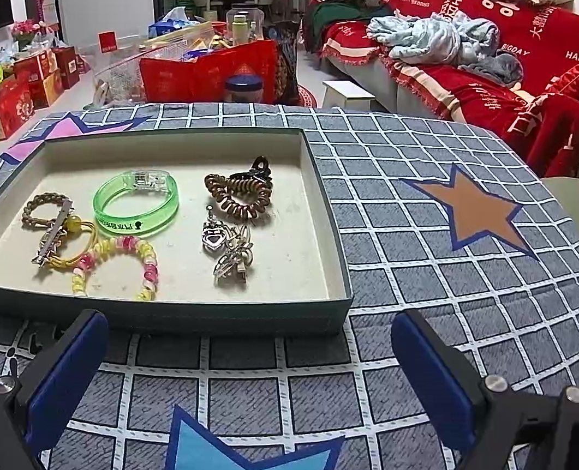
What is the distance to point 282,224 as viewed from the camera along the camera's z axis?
26.6 cm

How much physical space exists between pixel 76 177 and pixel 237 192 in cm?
17.7

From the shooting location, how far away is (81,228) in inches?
9.43

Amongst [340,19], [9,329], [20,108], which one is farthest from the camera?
[340,19]

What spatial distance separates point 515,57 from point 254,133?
1.613 metres

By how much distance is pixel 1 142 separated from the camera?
4.834 feet

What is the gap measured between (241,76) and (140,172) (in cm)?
57.2

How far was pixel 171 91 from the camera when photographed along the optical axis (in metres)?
0.702

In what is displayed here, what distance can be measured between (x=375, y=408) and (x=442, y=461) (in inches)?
2.09

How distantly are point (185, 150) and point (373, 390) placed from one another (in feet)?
0.907

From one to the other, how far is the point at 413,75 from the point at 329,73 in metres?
1.479

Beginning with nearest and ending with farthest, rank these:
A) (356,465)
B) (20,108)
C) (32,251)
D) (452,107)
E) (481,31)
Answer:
(356,465) < (32,251) < (452,107) < (481,31) < (20,108)

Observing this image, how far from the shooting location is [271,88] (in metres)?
0.833

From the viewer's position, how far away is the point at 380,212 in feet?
0.968

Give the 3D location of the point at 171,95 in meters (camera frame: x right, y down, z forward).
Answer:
(-0.272, -0.329, 0.708)

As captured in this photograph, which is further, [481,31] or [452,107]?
[481,31]

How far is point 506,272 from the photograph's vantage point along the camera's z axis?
0.817ft

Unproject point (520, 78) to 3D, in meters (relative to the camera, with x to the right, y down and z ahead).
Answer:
(1.107, -0.693, 1.167)

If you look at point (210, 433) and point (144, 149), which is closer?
point (210, 433)

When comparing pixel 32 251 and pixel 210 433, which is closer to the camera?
pixel 210 433

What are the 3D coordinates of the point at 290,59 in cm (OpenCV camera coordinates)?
(1.5, -52.5, 91.4)

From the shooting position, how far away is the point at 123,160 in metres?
0.318

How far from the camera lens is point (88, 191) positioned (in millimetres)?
280
